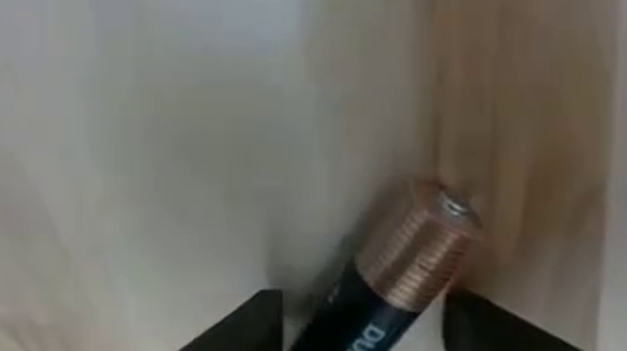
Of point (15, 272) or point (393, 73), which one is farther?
point (15, 272)

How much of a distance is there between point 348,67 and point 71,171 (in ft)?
0.145

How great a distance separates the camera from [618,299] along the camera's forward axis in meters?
0.090

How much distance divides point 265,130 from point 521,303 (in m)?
0.047

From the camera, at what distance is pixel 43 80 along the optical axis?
85 mm

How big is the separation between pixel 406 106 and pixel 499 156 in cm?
1.5

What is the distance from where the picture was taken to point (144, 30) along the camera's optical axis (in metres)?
0.080

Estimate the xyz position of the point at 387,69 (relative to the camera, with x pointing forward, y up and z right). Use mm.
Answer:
(79, 14, 10)

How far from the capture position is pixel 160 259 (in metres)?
0.095

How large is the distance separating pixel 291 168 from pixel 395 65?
20 mm

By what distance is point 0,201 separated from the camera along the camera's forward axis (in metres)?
0.094

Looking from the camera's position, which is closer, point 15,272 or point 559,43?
point 559,43

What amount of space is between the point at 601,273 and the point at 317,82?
0.166ft

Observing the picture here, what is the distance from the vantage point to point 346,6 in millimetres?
76

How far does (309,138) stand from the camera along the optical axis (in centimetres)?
8.4

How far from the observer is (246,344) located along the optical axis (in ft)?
0.263

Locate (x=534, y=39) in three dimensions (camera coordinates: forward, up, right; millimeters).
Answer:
(75, 17, 27)

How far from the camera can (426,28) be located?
76 mm

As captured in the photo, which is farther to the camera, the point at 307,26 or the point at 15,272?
the point at 15,272

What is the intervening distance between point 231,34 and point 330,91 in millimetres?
15

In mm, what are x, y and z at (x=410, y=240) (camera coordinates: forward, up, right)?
(83, -9, 13)
